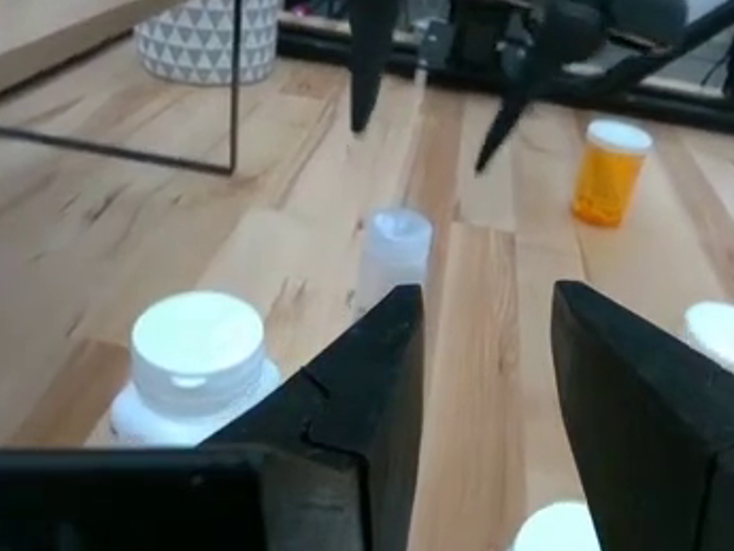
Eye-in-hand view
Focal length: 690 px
Hit the white cap at (730, 335) sideways toward the nearest side edge of the frame. Which way is that, right or left?
[A] right
[B] left
-> A
Suppose someone stood far beyond both objects, looking straight back toward the camera. Which would be nearer to them, the orange white-capped bottle at (618, 141) or the white cap at (730, 335)?
[A] the white cap
[B] the orange white-capped bottle
-> B
